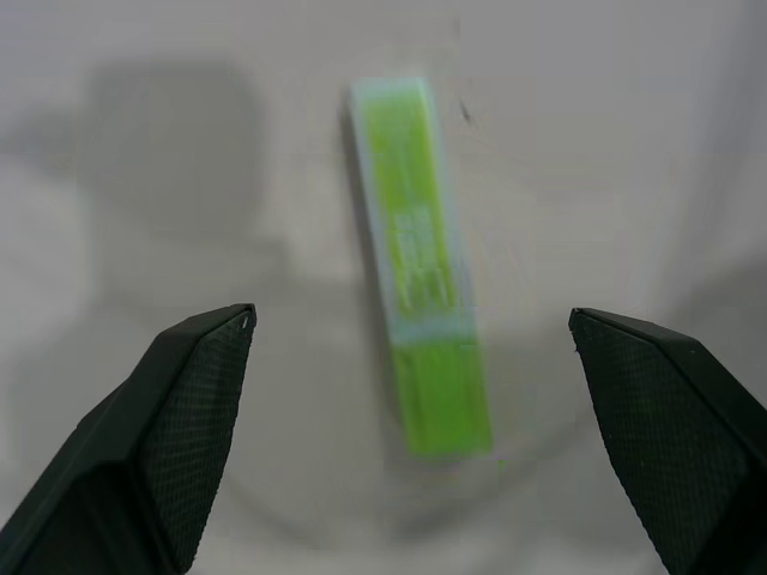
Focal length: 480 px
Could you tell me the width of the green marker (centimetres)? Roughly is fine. 3
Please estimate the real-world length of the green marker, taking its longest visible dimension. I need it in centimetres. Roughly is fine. 12
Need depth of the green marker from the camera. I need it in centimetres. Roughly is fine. 15
